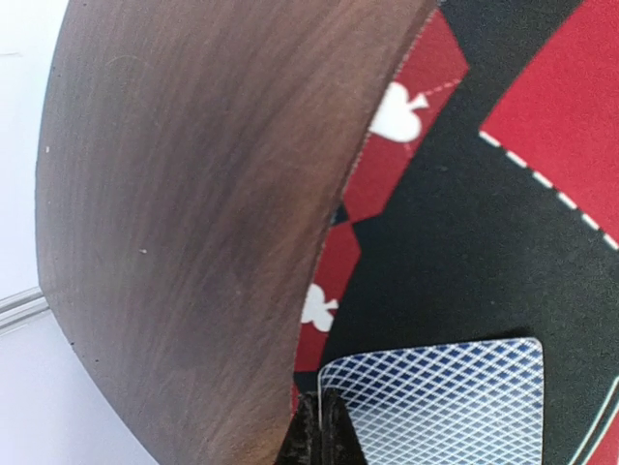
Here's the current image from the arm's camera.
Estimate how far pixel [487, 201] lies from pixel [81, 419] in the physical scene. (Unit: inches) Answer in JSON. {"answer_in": 15.8}
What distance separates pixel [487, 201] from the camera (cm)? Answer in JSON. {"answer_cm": 6.7}
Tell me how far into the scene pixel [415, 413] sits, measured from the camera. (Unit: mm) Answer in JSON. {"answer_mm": 88}
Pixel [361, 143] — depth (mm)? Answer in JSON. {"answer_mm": 80}
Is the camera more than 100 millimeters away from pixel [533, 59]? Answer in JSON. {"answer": false}
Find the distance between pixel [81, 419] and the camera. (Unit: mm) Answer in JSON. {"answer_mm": 251}
